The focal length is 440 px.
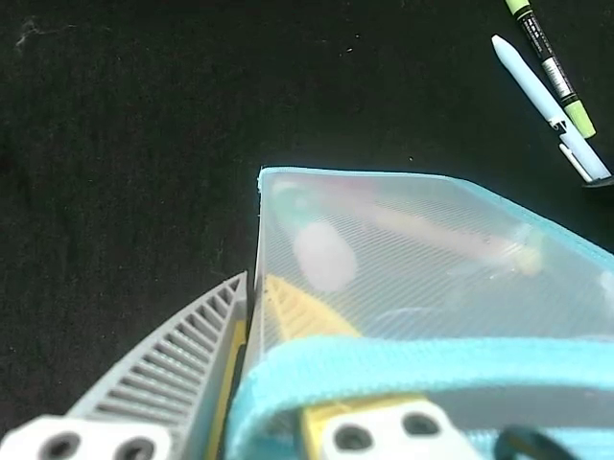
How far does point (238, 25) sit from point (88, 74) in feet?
0.416

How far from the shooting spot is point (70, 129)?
1.141 ft

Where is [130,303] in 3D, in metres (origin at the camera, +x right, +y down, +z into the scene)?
(-0.124, 0.059, 0.327)

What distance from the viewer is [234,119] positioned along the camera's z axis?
0.349 m

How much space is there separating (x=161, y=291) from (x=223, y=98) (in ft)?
0.523

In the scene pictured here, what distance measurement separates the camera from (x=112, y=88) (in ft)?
1.156

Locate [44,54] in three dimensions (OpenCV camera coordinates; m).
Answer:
(-0.203, -0.137, 0.352)

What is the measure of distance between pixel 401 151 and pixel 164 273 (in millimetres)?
205

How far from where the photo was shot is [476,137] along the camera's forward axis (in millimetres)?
341

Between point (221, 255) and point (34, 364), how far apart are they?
15.6 centimetres

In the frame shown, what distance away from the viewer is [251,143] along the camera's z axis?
1.137 feet

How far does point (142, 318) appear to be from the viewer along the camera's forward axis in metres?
0.326

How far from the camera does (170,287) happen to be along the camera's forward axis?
33.1 centimetres

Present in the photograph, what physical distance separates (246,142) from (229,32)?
92 mm

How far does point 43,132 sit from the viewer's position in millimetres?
346

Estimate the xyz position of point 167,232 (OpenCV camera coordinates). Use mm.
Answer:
(-100, 6, 338)

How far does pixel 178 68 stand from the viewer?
0.353 meters

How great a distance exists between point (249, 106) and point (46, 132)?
0.162m
